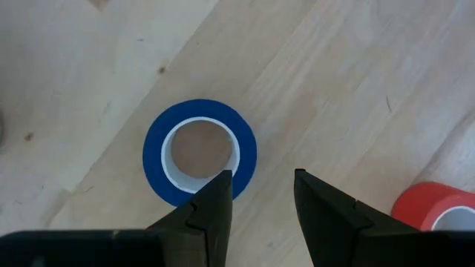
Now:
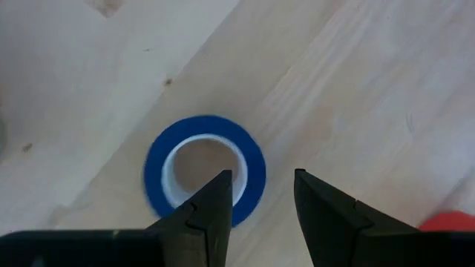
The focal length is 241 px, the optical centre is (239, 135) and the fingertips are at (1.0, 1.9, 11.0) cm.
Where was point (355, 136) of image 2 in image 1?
[339, 117]
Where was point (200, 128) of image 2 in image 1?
[194, 111]
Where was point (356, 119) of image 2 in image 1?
[339, 101]
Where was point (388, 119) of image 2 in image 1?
[368, 101]
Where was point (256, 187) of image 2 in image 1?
[248, 166]
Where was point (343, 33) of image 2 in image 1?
[324, 22]
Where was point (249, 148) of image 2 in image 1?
[240, 129]
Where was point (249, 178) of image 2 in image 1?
[241, 157]
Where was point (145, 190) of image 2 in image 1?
[146, 172]
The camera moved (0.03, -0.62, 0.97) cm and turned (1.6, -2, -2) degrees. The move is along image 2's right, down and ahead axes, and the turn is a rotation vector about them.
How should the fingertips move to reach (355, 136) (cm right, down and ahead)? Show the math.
Match in image 1: (339, 117)
Lens distortion: small
Corrected for the turn = (339, 117) rotated by (-1.6, 2, 2) degrees = (349, 127)
Disparity in y = 127 - 136 = -9 px, too small to triangulate
Depth ≈ 14.9 cm
Right of the camera = (x - centre x) * depth / focal length = (355 - 239) * 14.9 / 241 = 7.2 cm
Down from the camera = (y - centre y) * depth / focal length = (136 - 135) * 14.9 / 241 = 0.1 cm
From the fingertips = (right, down, depth) - fingertips = (7.2, 0.1, 14.9) - (1.0, 1.9, 11.0) = (6.2, -1.8, 3.9) cm
Between the fingers? no
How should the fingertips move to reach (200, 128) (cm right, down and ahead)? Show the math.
Match in image 1: (194, 111)
Lens distortion: small
Corrected for the turn = (194, 111) rotated by (-1.6, 2, 2) degrees = (203, 117)
Disparity in y = 117 - 128 = -11 px
Pixels from centre = 117 - 135 = -18 px
Depth = (focal length * move down - pixels from centre * move ahead) / disparity = (241 * (-0.62) - (-18) * 0.97) / (-11) = (-149.42 - (-17.46)) / (-11) = -131.96 / (-11) = 12.0 cm
Right of the camera = (x - centre x) * depth / focal length = (200 - 239) * 12.0 / 241 = -1.9 cm
Down from the camera = (y - centre y) * depth / focal length = (128 - 135) * 12.0 / 241 = -0.3 cm
From the fingertips = (right, down, depth) - fingertips = (-1.9, -0.3, 12.0) - (1.0, 1.9, 11.0) = (-2.9, -2.2, 1.0) cm
Between the fingers? no
